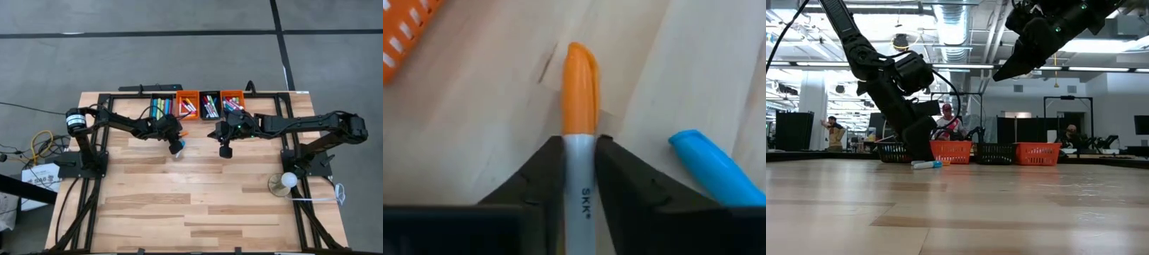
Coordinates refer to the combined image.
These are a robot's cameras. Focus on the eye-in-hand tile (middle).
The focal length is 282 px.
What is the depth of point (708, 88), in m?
0.119
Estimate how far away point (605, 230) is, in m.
0.104
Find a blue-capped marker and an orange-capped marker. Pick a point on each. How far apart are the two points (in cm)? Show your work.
Blue-capped marker: pixel (714, 169), depth ≈ 9.8 cm
Orange-capped marker: pixel (580, 91), depth ≈ 10.6 cm
Gap in the image plane ≈ 5.4 cm
Depth gap = 10.6 - 9.8 = 0.8 cm
Distance = √(gap in the image plane² + depth gap²) = √(5.4² + 0.8²) = 5.5 cm
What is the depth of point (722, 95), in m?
0.118
